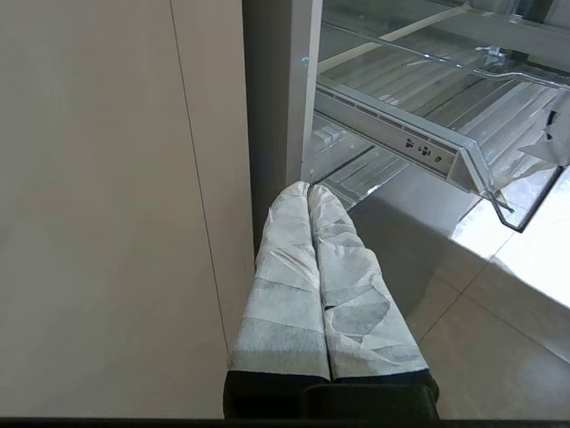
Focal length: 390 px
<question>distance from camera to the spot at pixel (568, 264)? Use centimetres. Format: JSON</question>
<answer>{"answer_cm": 138}</answer>
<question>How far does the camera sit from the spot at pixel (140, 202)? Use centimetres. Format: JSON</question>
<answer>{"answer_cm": 32}</answer>
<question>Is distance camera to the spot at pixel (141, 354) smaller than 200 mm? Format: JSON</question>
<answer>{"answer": false}</answer>
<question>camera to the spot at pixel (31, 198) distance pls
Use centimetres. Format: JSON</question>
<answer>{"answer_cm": 25}</answer>
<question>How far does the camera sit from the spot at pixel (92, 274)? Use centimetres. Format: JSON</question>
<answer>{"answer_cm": 32}</answer>
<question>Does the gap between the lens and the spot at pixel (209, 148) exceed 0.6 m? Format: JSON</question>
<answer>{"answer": false}</answer>
